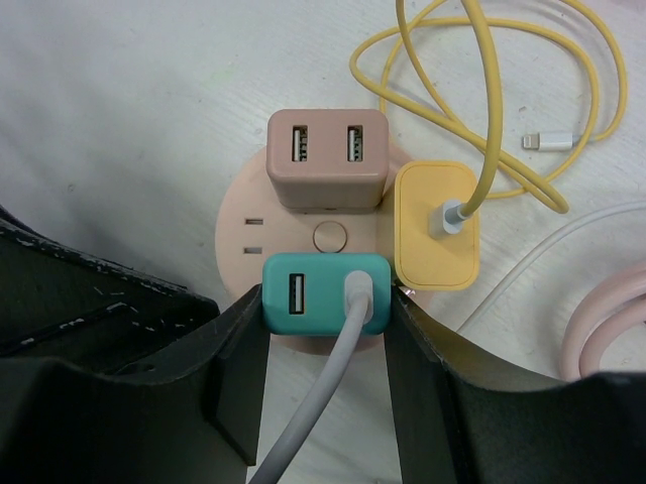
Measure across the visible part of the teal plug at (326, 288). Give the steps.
True span: about 2.5 cm
Edges: (326, 254), (326, 335)
Apparent span = 335 - 254 = 81 px
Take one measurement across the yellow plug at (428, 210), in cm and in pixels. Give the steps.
True span: about 4.1 cm
Edges: (428, 161), (428, 289)
Apparent span = 289 - 161 = 128 px
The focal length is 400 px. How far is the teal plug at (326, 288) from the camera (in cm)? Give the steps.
Depth = focal length * true span / apparent span = 400 * 2.5 / 81 = 12.3 cm
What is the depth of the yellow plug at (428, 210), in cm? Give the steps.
Depth = focal length * true span / apparent span = 400 * 4.1 / 128 = 12.8 cm
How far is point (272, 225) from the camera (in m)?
0.170
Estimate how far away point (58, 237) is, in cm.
22.5
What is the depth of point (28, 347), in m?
0.120
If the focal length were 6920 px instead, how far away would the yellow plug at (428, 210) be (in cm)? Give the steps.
Depth = focal length * true span / apparent span = 6920 * 4.1 / 128 = 221.7 cm
